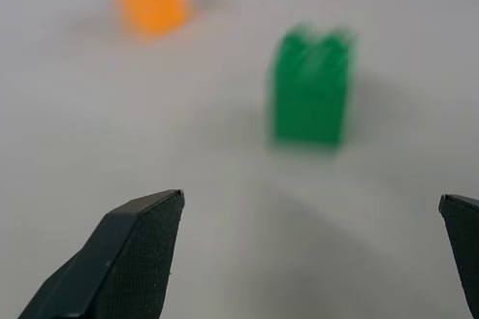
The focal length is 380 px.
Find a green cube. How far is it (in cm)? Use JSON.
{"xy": [310, 71], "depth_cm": 15.5}
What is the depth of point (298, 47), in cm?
16.5
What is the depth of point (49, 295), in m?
0.059
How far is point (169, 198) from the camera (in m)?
0.093
